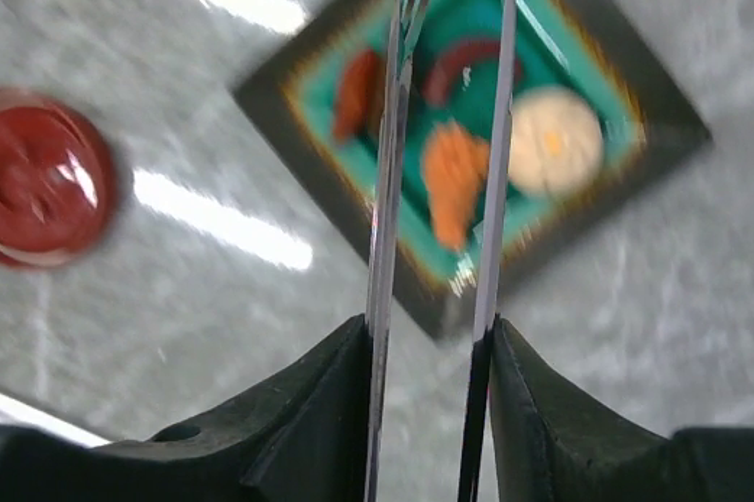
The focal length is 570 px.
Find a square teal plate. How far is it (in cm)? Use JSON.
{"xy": [576, 42], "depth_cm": 32.8}
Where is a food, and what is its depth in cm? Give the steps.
Location: (557, 141)
Edge pixels: (556, 87), (556, 194)
Apparent span = 194 - 87 = 107 px
True span ≈ 6.0 cm
Distance from the camera = focal length · true span / apparent span = 570 · 6.0 / 107 = 32.0 cm
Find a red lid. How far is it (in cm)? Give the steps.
Location: (42, 162)
Edge pixels: (44, 97), (44, 266)
Apparent span = 266 - 97 = 169 px
True span ≈ 11.2 cm
Distance from the camera = focal length · true span / apparent span = 570 · 11.2 / 169 = 37.8 cm
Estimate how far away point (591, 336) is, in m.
0.375
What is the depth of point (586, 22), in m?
0.323
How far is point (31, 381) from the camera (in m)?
0.409
